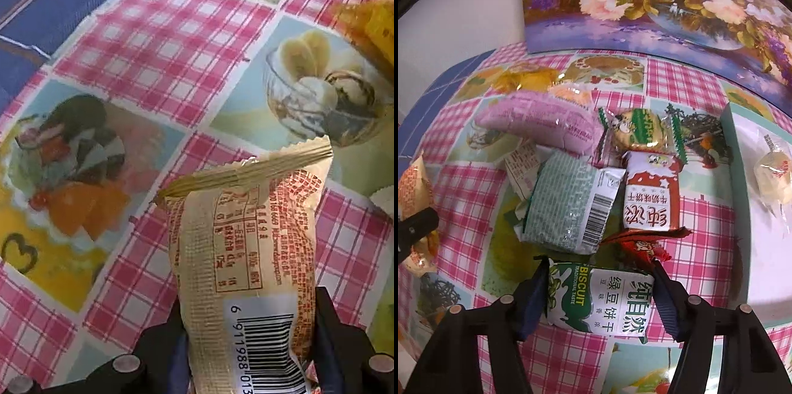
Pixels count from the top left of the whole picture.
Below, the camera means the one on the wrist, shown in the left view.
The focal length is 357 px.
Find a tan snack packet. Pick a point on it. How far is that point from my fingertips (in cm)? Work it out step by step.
Where the fingertips would meet: at (248, 298), depth ~ 13.1 cm
Tan snack packet: at (251, 265), depth ~ 9.4 cm
Ahead = object depth - fingertip depth = 9.4 - 13.1 = -3.7 cm
Right of the fingertips ~ 0.1 cm
Down from the fingertips ~ -1.9 cm
Straight-line distance = sqrt(ahead**2 + right**2 + down**2) = sqrt((-3.7)**2 + 0.1**2 + (-1.9)**2) = 4.2 cm
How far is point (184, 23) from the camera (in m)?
0.235
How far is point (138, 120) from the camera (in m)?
0.203
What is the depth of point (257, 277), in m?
0.093
